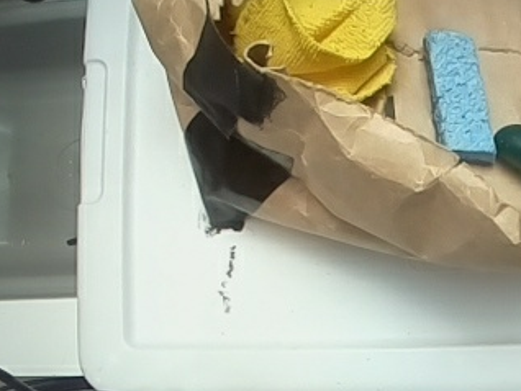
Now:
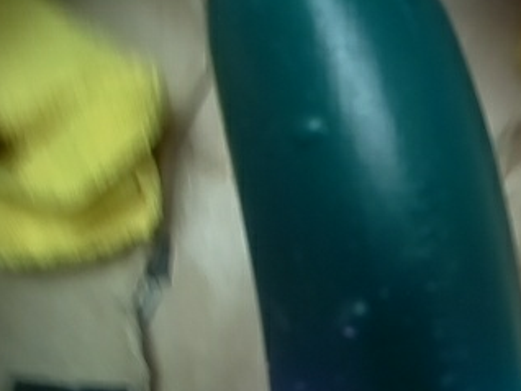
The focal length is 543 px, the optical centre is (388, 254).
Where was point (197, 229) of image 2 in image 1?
[408, 88]
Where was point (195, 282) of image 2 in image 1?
[413, 118]
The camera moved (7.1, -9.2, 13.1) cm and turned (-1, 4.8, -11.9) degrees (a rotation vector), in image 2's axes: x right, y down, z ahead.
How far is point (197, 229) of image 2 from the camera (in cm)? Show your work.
In image 1: (408, 88)
Lens distortion: small
Without the rotation = (408, 88) rotated by (1, -4.8, 11.9) degrees = (398, 81)
Disparity in x = 398 - 197 = 201 px
Pixels from centre = 398 - 388 = 10 px
Depth = (focal length * move right - pixels from centre * move ahead) / disparity = (543 * 7.1 - 10 * 13.1) / 201 = (3855.3 - 131) / 201 = 3724.3 / 201 = 18.5 cm
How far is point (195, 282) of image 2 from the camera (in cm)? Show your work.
In image 1: (413, 118)
Lens distortion: small
Without the rotation = (413, 118) rotated by (1, -4.8, 11.9) degrees = (396, 112)
Disparity in x = 396 - 195 = 201 px
Pixels from centre = 396 - 388 = 8 px
Depth = (focal length * move right - pixels from centre * move ahead) / disparity = (543 * 7.1 - 8 * 13.1) / 201 = (3855.3 - 104.8) / 201 = 3750.5 / 201 = 18.7 cm
